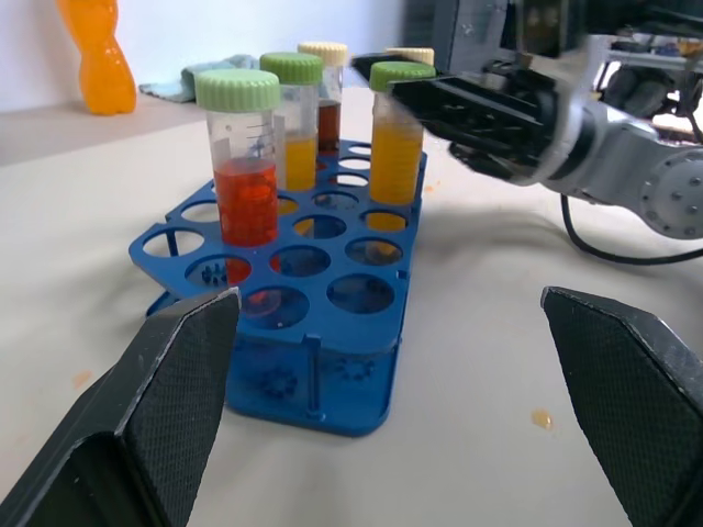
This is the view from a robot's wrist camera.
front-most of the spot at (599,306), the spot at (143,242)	The spot at (599,306).
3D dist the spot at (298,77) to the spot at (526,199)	24.9 centimeters.
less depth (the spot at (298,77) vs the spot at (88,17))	The spot at (298,77).
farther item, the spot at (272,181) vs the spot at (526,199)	The spot at (526,199).
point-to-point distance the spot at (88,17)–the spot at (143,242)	45.2 centimeters.
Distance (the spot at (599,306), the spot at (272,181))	15.6 centimeters.
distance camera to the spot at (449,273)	28.0 centimeters.
